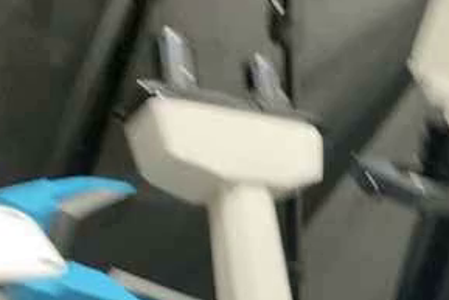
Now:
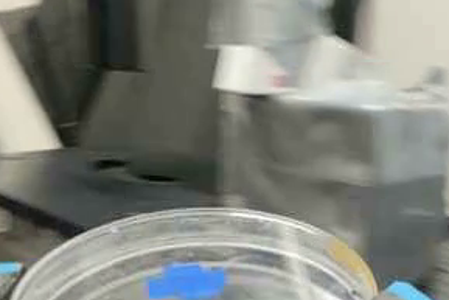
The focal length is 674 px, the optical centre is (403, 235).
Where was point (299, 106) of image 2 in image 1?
out of view
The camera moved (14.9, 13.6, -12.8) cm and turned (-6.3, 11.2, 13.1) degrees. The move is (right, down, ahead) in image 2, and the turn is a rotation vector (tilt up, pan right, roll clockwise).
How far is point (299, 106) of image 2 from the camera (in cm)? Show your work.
Same point in image 1: out of view, so can't triangulate
Depth ~ 35.5 cm
